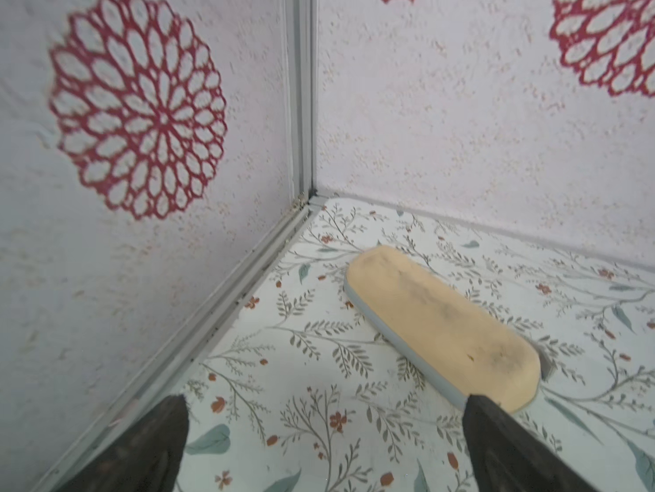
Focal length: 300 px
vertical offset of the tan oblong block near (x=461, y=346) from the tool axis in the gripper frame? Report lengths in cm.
You'd move 8.5 cm down.
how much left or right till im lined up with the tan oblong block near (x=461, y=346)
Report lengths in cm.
Looks like 10.9 cm right.
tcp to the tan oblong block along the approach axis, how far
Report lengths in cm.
11.1 cm ahead.
